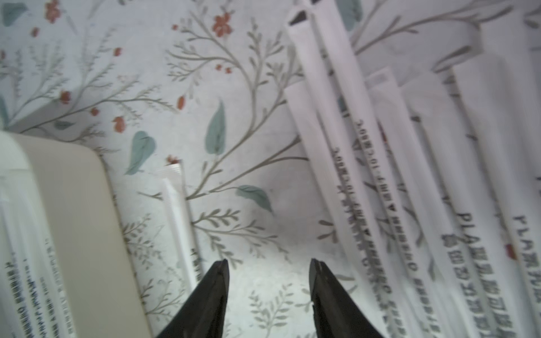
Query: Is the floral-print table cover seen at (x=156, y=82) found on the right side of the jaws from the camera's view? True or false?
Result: false
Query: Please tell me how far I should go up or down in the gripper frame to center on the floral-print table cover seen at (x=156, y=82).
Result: Move the gripper 7.8 centimeters up.
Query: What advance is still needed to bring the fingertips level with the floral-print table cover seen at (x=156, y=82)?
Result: Around 7.5 centimeters forward.
